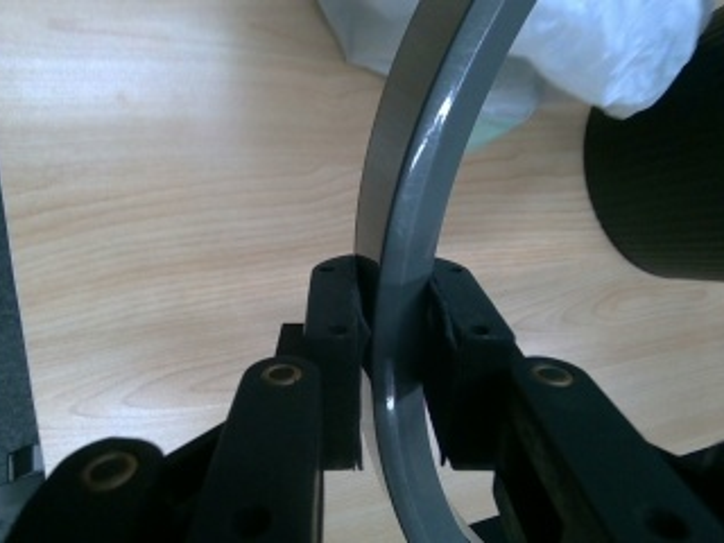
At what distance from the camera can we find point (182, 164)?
0.30 meters

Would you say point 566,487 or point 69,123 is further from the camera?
point 69,123

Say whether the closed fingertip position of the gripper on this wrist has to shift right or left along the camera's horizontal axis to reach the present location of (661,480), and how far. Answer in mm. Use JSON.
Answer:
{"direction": "right", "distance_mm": 29}

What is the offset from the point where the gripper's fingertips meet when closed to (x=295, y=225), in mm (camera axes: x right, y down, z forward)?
(-48, -38, 209)

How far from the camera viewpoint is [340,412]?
0.08 meters

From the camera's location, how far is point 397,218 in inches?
3.40

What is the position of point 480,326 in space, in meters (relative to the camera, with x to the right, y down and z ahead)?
(0.019, 0.009, 0.080)

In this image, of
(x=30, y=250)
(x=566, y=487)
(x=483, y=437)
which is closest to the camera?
(x=566, y=487)

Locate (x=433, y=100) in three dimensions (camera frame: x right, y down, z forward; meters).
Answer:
(0.012, -0.028, 0.081)

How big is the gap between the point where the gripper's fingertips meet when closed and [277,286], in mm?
213

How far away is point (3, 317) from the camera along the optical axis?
0.78m

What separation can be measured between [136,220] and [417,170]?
25.3 centimetres

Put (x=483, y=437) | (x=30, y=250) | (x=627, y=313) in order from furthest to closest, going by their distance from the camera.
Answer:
(x=627, y=313)
(x=30, y=250)
(x=483, y=437)

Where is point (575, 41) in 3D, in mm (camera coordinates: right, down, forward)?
(84, -91, 198)

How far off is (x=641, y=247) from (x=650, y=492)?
1.272 feet

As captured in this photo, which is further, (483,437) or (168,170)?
(168,170)

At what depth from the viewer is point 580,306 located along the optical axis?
40.1cm

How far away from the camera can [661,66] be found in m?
0.24

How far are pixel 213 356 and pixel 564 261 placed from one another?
0.906 feet

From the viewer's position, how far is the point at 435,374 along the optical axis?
8.7 centimetres

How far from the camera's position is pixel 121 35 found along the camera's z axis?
0.943 ft

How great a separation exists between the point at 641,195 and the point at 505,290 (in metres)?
0.12

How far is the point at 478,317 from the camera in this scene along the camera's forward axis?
0.271 ft

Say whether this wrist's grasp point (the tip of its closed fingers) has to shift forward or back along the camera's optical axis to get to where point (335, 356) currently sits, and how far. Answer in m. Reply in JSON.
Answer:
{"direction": "back", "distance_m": 0.036}

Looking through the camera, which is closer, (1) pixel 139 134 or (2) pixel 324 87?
(1) pixel 139 134

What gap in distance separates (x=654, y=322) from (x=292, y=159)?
13.14 inches

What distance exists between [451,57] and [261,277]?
0.827ft
